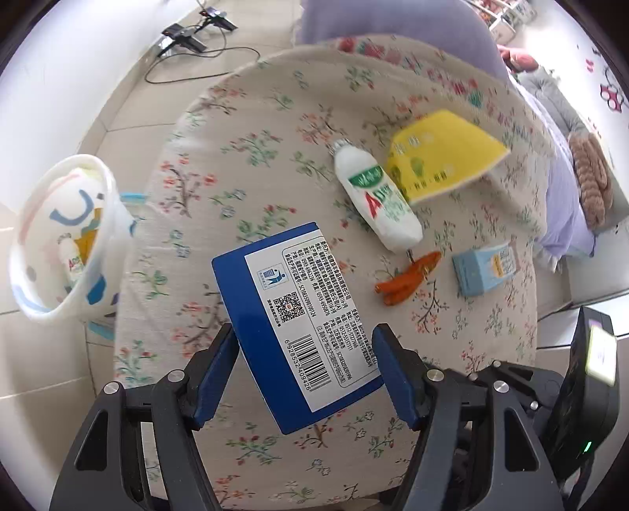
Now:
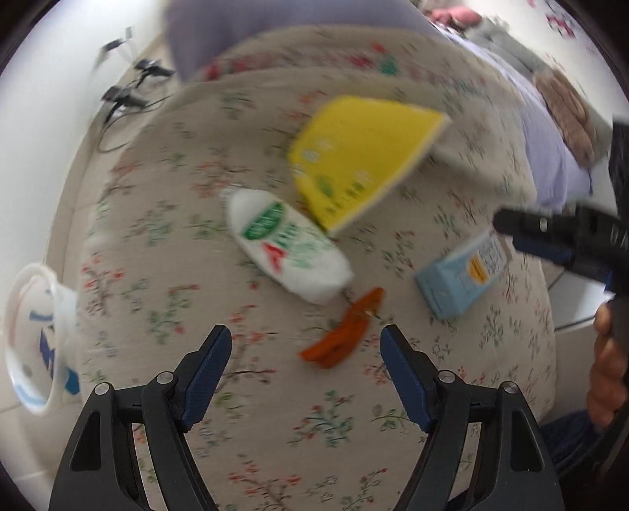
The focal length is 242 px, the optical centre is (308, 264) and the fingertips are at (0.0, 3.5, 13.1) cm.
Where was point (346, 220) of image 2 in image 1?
[426, 197]
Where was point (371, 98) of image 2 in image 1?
[461, 117]
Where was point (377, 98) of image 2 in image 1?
[465, 119]
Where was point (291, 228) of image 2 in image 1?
[386, 189]
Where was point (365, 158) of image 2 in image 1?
[455, 159]
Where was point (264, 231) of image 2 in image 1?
[366, 183]
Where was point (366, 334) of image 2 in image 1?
[418, 288]
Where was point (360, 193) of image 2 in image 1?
[443, 180]
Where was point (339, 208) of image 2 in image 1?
[424, 186]
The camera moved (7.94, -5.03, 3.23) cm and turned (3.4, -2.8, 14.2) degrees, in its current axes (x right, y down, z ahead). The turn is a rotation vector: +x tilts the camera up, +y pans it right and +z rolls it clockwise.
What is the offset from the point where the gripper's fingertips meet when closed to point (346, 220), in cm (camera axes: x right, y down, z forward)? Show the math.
Same point in image 1: (426, 197)
Lens distortion: too large to triangulate
Depth ≈ 16.9 cm
Right of the camera = (x - centre x) × depth / focal length = (346 - 308) × 16.9 / 242 = 2.7 cm
Down from the camera = (y - centre y) × depth / focal length = (220 - 264) × 16.9 / 242 = -3.1 cm
Offset = (right, down, depth) - fingertips = (2.7, -3.1, 16.9) - (0.0, 3.5, 13.1) = (2.7, -6.6, 3.8) cm
Between the fingers? no
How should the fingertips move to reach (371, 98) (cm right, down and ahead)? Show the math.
Same point in image 1: (461, 117)
Lens distortion: too large to triangulate
Depth ≈ 16.7 cm
Right of the camera ≈ 5.4 cm
Down from the camera ≈ -14.3 cm
Offset = (right, down, depth) - fingertips = (5.4, -14.3, 16.7) - (0.0, 3.5, 13.1) = (5.4, -17.8, 3.6) cm
Between the fingers? no
